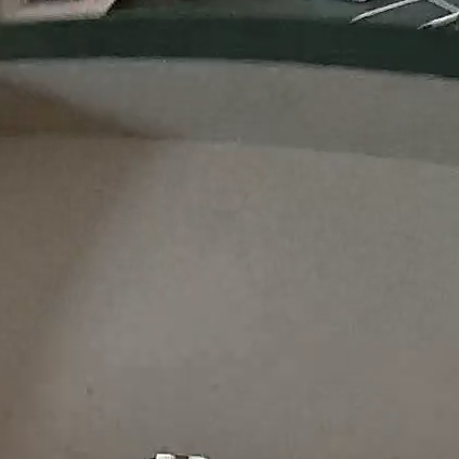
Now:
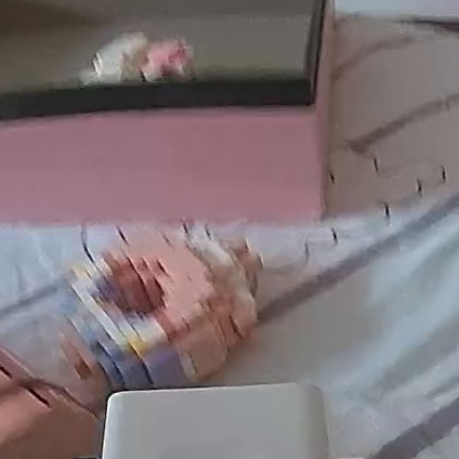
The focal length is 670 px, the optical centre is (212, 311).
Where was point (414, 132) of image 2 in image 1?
out of view
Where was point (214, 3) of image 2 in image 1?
[367, 134]
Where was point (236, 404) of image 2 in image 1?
out of view
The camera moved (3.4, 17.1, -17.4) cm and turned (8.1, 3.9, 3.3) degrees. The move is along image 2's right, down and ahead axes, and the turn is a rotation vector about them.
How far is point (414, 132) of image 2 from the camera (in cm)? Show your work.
Same point in image 1: out of view, so can't triangulate
Depth by eye: about 28.0 cm
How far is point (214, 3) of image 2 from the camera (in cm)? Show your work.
Same point in image 1: (367, 134)
Lens distortion: too large to triangulate
Depth by eye: about 41.0 cm
